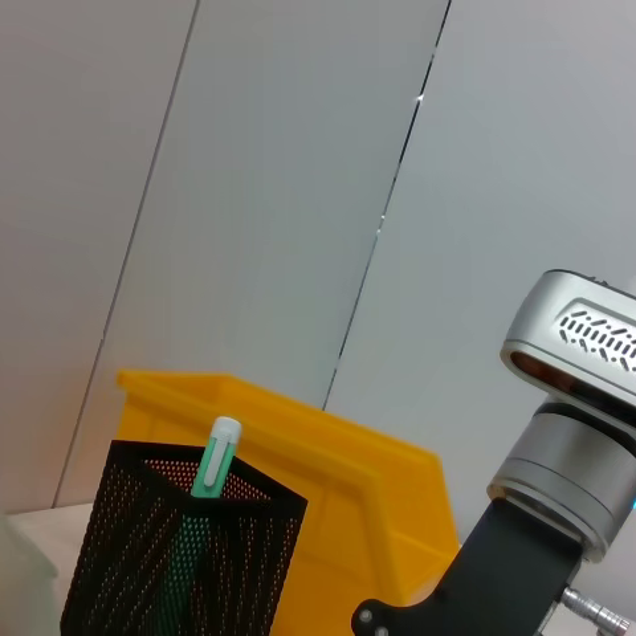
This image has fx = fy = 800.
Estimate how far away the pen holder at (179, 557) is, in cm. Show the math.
True size ~ 9.7 cm
Edges: (89, 521), (285, 578)
Size in pixels = sqrt((285 - 89)**2 + (578 - 521)**2) = 204 px
Distance = focal length * true size / size in pixels = 800 * 9.7 / 204 = 38.0 cm
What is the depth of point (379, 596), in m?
0.440
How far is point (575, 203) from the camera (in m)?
0.835
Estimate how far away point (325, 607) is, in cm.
45.7
